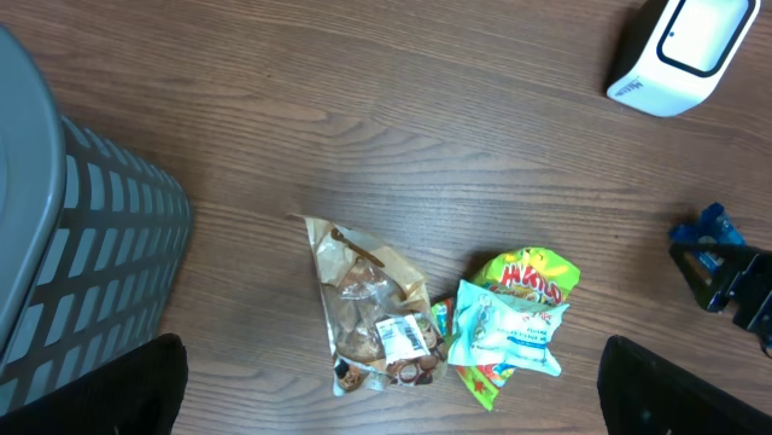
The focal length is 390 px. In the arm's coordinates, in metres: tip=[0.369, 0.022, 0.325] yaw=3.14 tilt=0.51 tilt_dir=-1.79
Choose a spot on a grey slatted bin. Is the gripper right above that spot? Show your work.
Grey slatted bin: at (94, 209)
Going straight down, the gripper lands at: (350, 264)
Gap right in the image: about -0.136 m
Gap up in the image: about 0.041 m
Image right, in the arm's axes = (cos(yaw), sin(yaw)) = (cos(3.14), sin(3.14)) = (-1.000, 0.002)
Image up, in the arm's axes = (-sin(yaw), cos(yaw)) = (-0.002, -1.000)
Move = gap right * image right + gap up * image up = -0.136 * (-1.000, 0.002) + 0.041 * (-0.002, -1.000) = (0.136, -0.041) m
Target = tip + move = (0.369, 0.022) + (0.136, -0.041) = (0.505, -0.019) m
Length of the move = sqrt(0.136^2 + (-0.041)^2) = 0.142 m
Lined up (within 0.02 m)? 0.142 >= 0.02, so no
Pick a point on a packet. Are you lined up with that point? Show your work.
Packet: at (387, 342)
Going straight down, the gripper lands at: (350, 264)
Gap right in the image: about 0.035 m
Gap up in the image: about -0.072 m
Image right, in the arm's axes = (cos(yaw), sin(yaw)) = (cos(3.14), sin(3.14)) = (-1.000, 0.002)
Image up, in the arm's axes = (-sin(yaw), cos(yaw)) = (-0.002, -1.000)
Move = gap right * image right + gap up * image up = 0.035 * (-1.000, 0.002) + (-0.072) * (-0.002, -1.000) = (-0.035, 0.072) m
Target = tip + move = (0.369, 0.022) + (-0.035, 0.072) = (0.334, 0.094) m
Length of the move = sqrt((-0.035)^2 + 0.072^2) = 0.080 m
Lined up (within 0.02 m)? 0.080 >= 0.02, so no
